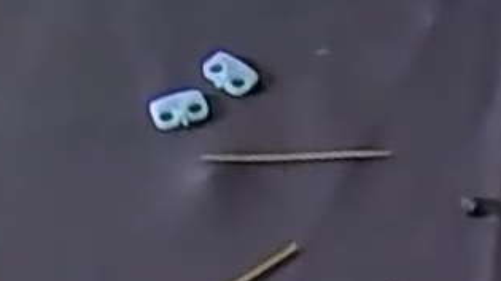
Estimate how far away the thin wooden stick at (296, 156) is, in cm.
38.0
